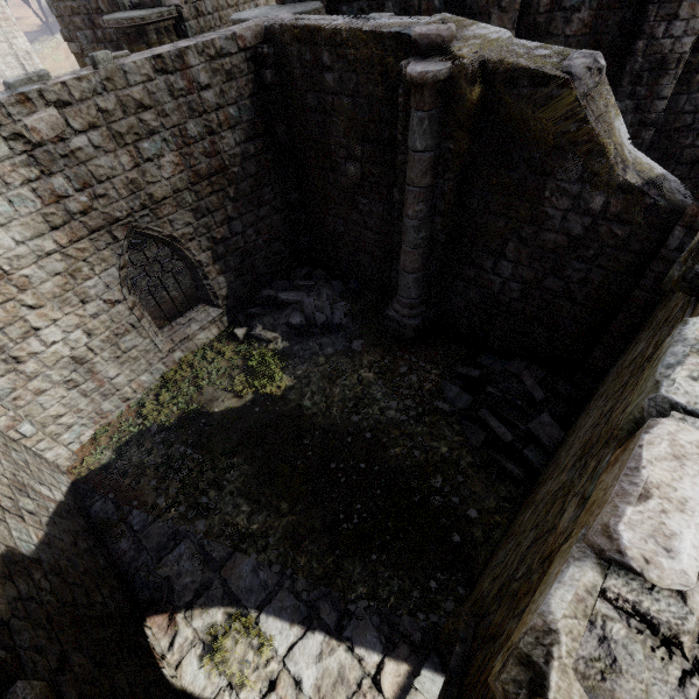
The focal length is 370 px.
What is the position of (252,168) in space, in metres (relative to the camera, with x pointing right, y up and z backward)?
(-2.51, 4.64, -9.56)

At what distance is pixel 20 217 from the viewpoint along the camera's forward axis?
649cm

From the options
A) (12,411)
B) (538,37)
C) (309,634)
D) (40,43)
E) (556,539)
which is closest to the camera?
(556,539)

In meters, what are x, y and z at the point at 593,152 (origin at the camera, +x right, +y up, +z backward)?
(3.69, 2.99, -5.76)

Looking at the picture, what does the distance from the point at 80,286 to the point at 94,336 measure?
1.26m

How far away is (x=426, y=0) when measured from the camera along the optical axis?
9919 mm

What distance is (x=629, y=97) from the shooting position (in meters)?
10.4

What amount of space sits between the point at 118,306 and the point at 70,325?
1.03 meters

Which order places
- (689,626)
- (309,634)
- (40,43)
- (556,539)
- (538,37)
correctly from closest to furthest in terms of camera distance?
(689,626), (556,539), (309,634), (538,37), (40,43)

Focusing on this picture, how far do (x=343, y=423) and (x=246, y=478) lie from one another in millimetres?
2526

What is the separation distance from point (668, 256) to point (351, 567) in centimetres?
739

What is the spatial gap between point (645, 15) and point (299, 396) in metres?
12.6

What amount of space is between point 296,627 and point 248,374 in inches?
232

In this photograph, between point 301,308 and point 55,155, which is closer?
point 55,155

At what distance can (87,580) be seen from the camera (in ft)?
19.7

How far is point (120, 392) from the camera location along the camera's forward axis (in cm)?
961

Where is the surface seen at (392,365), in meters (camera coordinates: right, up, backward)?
(1.11, -0.43, -9.86)

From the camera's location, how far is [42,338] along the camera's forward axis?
767cm

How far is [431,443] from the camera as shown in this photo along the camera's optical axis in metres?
8.42

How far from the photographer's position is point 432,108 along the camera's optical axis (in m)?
6.38

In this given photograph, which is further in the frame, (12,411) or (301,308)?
(301,308)

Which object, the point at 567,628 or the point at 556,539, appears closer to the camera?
the point at 567,628

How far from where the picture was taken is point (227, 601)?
682cm
